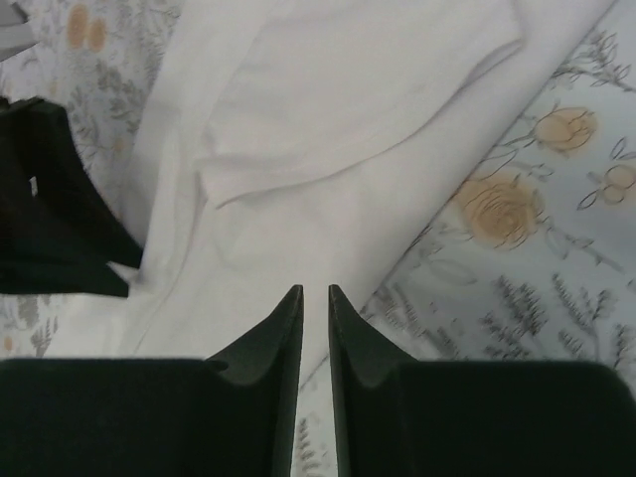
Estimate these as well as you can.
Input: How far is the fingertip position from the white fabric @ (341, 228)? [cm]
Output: 5.9 cm away.
